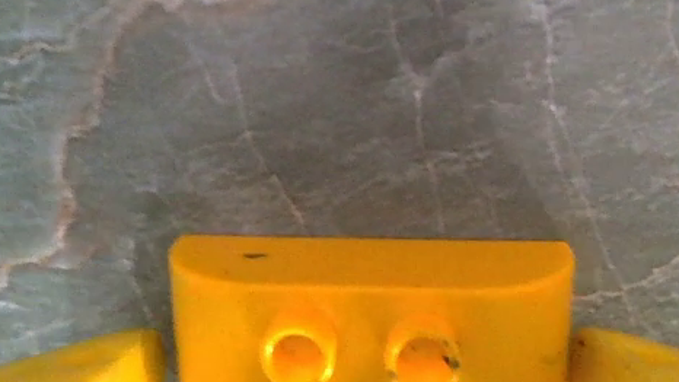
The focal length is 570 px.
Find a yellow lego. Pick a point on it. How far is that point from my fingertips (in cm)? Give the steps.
Where the fingertips would meet: pixel (368, 356), depth ~ 9.3 cm
Yellow lego: pixel (348, 365), depth ~ 8.0 cm
Forward = object depth - fingertip depth = 8.0 - 9.3 = -1.3 cm
Right of the fingertips ~ -0.3 cm
Down from the fingertips ~ -0.4 cm
Total distance = sqrt(forward**2 + right**2 + down**2) = sqrt((-1.3)**2 + (-0.3)**2 + (-0.4)**2) = 1.4 cm
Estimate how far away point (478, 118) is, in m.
0.087
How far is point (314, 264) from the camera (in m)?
0.084
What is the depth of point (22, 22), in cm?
9.0
